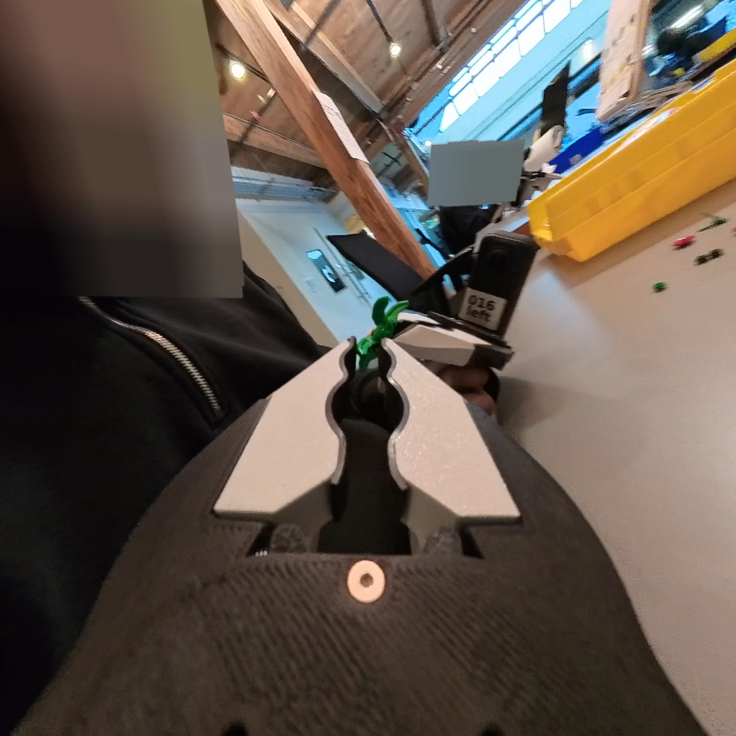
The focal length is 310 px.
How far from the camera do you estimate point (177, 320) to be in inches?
9.44

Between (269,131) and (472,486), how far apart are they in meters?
5.164

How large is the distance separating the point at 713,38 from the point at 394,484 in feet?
19.860

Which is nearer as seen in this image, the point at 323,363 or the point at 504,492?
the point at 504,492

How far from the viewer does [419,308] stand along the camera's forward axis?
50.61 inches

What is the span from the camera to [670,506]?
125 millimetres

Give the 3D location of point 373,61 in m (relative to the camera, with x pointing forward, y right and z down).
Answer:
(4.287, 0.072, -4.255)

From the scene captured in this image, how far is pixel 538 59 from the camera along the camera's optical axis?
4877 mm

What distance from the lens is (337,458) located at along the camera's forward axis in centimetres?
7.6

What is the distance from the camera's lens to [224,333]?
27.0 cm

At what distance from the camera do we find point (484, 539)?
6.0 cm

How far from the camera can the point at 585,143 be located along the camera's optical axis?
1603 mm

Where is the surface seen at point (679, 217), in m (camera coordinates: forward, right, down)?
(0.361, 0.363, -0.175)

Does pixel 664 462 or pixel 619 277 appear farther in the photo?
pixel 619 277

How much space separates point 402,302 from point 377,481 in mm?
142

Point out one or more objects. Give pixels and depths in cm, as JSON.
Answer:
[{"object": "yellow bin", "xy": [637, 179], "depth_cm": 37.4}]

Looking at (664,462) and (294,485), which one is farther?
(664,462)

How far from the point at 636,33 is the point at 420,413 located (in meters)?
1.446
